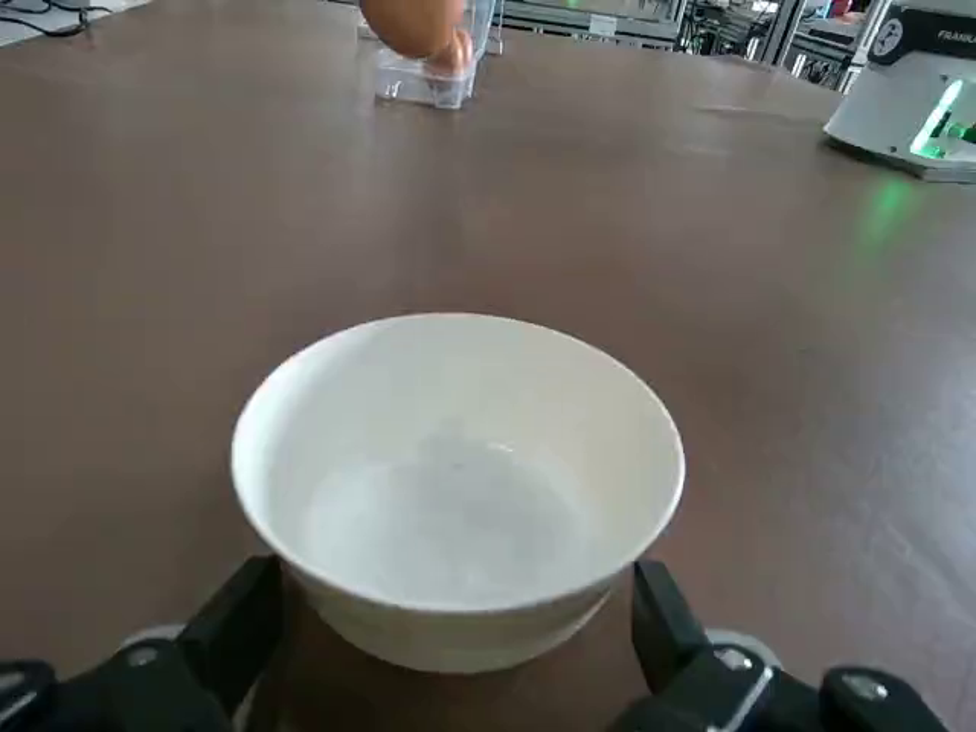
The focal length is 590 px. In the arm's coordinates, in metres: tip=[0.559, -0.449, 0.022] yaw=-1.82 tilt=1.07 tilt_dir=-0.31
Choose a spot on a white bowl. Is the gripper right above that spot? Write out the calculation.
White bowl: pixel (456, 488)
Where the gripper would land: (455, 597)
Error right in the image ≈ -0.003 m
Error up in the image ≈ 0.035 m
Image right, in the arm's axes = (cos(yaw), sin(yaw)) = (cos(-1.82), sin(-1.82)) = (-0.247, -0.969)
Image up, in the arm's axes = (-sin(yaw), cos(yaw)) = (0.969, -0.247)
Move = error right × image right + error up × image up = -0.003 × (-0.247, -0.969) + 0.035 × (0.969, -0.247) = (0.035, -0.006) m
New position = tip + move = (0.559, -0.449) + (0.035, -0.006) = (0.594, -0.455) m
Length of the move = √(0.035² + (-0.006)²) = 0.036 m
Lined up (within 0.02 m)? 0.036 ≥ 0.02, so no
